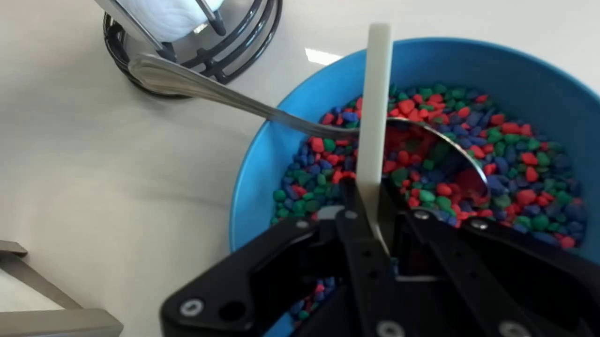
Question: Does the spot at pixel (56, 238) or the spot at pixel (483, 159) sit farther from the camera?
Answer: That's the spot at pixel (56, 238).

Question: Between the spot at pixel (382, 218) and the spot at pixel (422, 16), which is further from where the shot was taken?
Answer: The spot at pixel (422, 16).

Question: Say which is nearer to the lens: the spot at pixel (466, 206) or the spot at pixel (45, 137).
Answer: The spot at pixel (466, 206) is nearer.

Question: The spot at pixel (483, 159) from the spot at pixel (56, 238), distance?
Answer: I get 12.6 inches.

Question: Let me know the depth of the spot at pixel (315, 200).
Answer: Looks like 8.5 inches.

